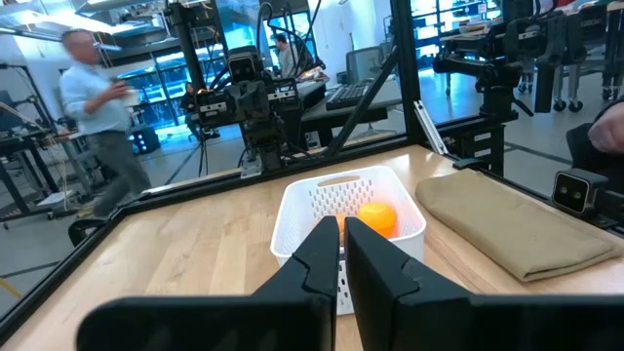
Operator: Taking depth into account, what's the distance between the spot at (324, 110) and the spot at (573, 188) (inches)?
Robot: 34.2
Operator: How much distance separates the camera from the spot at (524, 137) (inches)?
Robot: 115.0
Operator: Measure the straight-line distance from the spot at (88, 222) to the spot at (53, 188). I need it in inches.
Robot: 153.3
